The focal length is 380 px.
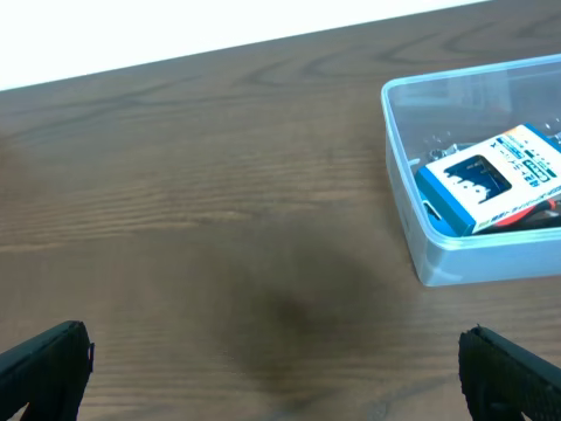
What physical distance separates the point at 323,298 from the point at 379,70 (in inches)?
13.69

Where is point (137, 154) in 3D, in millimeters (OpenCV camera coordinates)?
(-192, -75, 506)

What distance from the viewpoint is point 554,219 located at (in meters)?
0.35

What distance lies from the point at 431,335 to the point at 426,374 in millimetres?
33

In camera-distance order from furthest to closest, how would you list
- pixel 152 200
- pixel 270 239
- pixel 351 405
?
pixel 152 200
pixel 270 239
pixel 351 405

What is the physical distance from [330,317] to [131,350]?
186 millimetres

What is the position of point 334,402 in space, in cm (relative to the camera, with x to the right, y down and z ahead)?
(4.3, 15.2, 29.9)

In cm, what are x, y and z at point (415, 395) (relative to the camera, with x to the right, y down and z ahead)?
(10.5, 14.4, 29.5)

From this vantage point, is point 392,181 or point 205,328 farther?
point 392,181

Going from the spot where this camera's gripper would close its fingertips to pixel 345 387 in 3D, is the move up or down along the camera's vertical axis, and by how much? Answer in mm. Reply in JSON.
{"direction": "down", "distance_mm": 109}

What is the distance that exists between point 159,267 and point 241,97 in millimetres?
276

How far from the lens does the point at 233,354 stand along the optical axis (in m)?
0.33

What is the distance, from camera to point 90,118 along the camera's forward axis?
571 mm

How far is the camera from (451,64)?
52.0 cm

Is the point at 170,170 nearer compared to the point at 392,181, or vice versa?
the point at 392,181

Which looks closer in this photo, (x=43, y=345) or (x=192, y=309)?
(x=43, y=345)

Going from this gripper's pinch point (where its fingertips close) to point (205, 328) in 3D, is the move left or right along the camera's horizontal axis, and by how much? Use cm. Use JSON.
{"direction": "left", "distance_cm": 6.8}

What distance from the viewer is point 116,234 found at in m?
0.43

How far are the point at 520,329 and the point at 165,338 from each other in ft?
1.01

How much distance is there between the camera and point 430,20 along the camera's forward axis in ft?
1.93

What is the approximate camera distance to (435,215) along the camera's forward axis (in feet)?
1.19

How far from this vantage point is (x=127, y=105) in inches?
22.63

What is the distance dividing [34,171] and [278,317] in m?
0.41

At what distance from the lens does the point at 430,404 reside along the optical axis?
290mm

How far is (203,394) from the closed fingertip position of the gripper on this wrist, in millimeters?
260

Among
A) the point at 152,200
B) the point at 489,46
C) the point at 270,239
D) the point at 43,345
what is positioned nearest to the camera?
the point at 43,345

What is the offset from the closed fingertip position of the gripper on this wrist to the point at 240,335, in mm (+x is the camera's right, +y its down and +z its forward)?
(-34, 79, 247)
